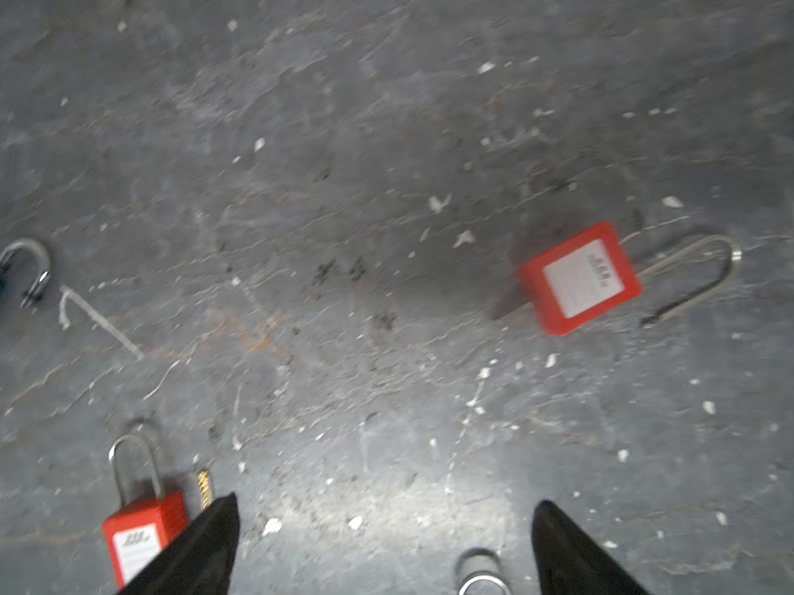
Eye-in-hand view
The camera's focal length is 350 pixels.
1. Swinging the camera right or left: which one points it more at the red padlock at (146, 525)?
Left.
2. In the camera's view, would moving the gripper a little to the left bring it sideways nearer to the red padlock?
Yes.
